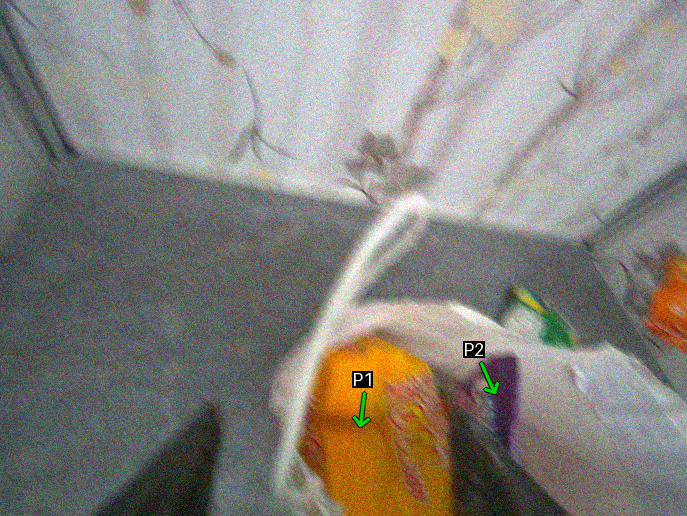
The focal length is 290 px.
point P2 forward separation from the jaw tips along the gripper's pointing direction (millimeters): 55
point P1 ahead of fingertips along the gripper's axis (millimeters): 67
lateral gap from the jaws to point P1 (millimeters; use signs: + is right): +18
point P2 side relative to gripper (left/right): right
